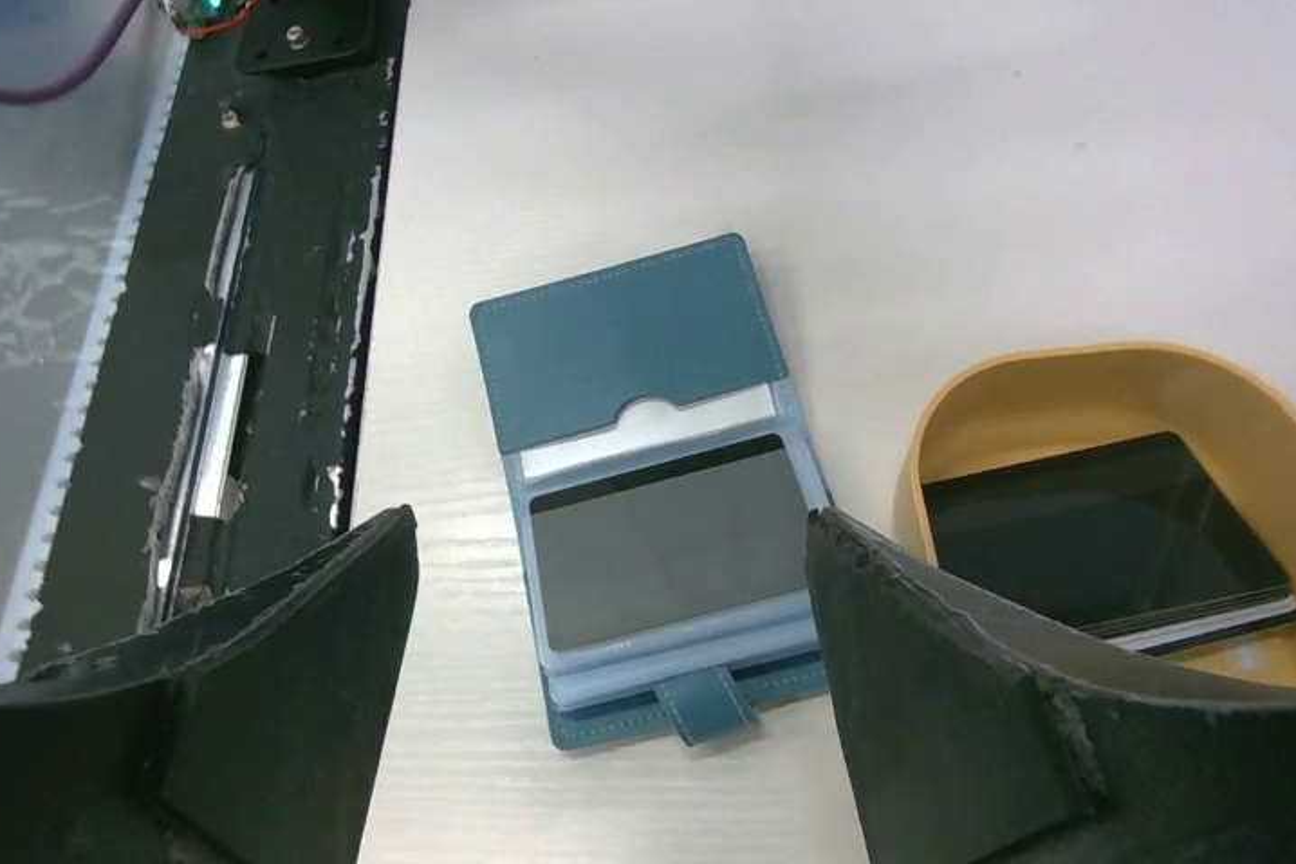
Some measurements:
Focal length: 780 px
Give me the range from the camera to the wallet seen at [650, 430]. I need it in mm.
~267 millimeters
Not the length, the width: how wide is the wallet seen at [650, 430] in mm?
~98 millimeters
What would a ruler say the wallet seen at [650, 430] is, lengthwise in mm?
~161 millimeters
